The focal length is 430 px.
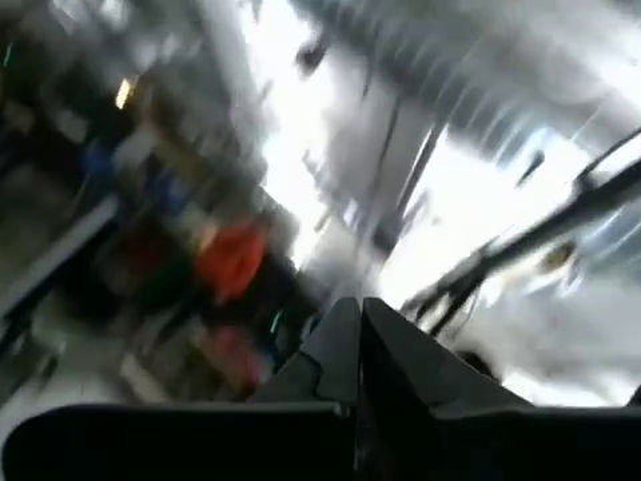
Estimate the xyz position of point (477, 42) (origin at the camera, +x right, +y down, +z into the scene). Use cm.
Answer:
(67.9, -85.7, 186.2)

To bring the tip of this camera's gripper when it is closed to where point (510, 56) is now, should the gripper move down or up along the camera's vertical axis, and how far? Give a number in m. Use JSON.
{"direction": "up", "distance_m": 0.794}

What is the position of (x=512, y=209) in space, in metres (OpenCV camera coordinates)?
(1.048, -0.171, 2.354)

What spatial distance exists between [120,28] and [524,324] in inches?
137.73

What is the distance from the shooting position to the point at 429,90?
220.6 cm

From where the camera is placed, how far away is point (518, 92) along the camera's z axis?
74.72 inches

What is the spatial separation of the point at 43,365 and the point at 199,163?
3.30 meters

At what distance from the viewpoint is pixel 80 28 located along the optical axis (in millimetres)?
3164

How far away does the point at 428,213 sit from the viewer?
2.80 metres

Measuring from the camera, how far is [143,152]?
3510mm

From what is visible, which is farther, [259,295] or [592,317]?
[259,295]

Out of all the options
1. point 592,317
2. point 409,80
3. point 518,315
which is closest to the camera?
point 409,80

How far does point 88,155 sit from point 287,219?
1.67 metres

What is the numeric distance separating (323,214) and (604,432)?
353.0 centimetres

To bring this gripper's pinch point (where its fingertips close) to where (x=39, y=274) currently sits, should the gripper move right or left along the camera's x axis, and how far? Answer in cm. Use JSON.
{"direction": "left", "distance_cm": 153.4}

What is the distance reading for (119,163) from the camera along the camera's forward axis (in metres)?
3.48

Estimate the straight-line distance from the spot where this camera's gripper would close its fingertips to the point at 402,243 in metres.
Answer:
3.09

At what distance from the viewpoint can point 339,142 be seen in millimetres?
2901

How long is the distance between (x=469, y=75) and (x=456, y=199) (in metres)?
0.79

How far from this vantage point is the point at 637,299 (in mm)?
2276

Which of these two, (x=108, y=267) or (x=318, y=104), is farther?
(x=108, y=267)

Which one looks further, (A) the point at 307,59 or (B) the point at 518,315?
(B) the point at 518,315

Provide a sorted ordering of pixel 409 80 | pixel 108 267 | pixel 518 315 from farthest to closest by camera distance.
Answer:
pixel 108 267
pixel 518 315
pixel 409 80

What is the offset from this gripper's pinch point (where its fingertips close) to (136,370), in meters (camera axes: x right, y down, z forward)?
(-0.380, 0.242, 0.756)

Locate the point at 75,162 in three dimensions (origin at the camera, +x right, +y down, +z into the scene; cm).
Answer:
(-195.8, -62.4, 345.5)

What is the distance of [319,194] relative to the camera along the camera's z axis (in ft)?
11.09

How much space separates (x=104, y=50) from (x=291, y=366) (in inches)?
156.42
